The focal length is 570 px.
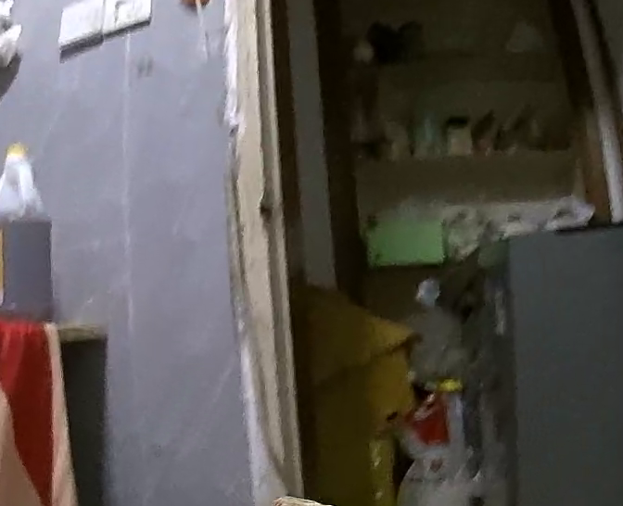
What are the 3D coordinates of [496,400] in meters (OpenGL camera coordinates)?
(0.403, -0.310, -1.162)

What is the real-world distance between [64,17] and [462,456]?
4.781ft

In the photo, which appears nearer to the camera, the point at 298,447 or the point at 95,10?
the point at 298,447

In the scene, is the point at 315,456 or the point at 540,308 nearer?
the point at 315,456

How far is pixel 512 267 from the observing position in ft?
3.247

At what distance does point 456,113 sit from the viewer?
199.7cm

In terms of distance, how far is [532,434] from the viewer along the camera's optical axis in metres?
0.950

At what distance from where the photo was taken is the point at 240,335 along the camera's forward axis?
0.730 m

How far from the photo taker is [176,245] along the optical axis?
76.2cm

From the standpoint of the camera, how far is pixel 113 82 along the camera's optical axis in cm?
81.7

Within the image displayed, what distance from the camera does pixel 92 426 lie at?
763mm

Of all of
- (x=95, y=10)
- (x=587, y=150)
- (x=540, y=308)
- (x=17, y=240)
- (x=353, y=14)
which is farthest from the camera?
(x=353, y=14)

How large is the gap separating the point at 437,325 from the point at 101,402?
111.5 cm

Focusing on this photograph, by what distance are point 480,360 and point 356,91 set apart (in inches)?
45.02

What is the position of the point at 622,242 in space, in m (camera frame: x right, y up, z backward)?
(0.579, 0.046, -0.964)

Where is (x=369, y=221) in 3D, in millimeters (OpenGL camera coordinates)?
(199, 114, -1983)

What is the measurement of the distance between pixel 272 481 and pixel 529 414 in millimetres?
517

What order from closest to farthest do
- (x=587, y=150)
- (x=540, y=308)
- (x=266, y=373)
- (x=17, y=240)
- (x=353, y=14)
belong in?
1. (x=17, y=240)
2. (x=266, y=373)
3. (x=540, y=308)
4. (x=587, y=150)
5. (x=353, y=14)

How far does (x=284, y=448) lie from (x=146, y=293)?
284 mm

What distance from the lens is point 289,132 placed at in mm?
865

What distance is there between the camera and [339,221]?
197.4 centimetres

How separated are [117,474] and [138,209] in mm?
382
